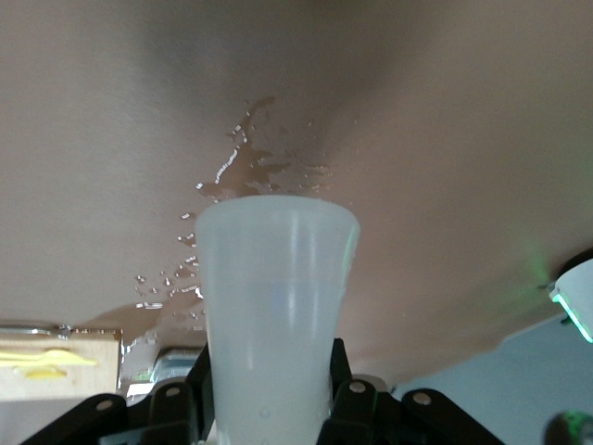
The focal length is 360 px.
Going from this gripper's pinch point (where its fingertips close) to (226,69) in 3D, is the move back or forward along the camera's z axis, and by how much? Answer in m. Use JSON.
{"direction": "forward", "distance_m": 0.055}

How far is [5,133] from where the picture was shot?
0.235 metres

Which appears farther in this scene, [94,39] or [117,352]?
[117,352]

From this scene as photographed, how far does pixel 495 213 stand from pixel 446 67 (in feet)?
0.694

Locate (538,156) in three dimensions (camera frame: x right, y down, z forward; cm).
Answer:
(21.5, -6.1, 31.8)

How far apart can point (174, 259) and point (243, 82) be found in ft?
0.735

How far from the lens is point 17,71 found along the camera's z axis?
20.4 centimetres

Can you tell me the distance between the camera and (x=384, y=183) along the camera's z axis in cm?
32.4

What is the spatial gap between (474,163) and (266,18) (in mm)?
219

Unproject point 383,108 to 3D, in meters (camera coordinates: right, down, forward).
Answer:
(0.060, -0.083, 0.255)

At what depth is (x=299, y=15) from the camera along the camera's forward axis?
0.198 metres

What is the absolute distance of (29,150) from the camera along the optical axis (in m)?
0.249

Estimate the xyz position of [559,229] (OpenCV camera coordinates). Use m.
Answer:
(0.317, 0.007, 0.432)

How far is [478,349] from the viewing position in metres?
0.873

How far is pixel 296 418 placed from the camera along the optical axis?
4.74 inches

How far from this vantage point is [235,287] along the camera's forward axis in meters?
0.122

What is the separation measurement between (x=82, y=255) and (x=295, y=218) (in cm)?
32.2

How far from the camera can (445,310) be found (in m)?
0.616

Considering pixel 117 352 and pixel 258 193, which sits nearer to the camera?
pixel 258 193

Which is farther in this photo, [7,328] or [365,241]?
[7,328]

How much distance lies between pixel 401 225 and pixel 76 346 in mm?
472

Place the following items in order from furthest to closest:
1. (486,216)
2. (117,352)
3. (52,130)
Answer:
1. (117,352)
2. (486,216)
3. (52,130)

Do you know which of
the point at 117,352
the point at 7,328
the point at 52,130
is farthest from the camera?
the point at 117,352

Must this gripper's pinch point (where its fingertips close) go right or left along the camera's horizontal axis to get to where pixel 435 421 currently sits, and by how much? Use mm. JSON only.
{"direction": "right", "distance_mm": 48}

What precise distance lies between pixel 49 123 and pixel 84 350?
41.1 cm

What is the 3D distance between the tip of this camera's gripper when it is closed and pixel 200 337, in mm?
460

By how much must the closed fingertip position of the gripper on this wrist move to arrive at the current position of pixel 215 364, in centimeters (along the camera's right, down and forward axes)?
(-2.1, -0.7, -3.0)
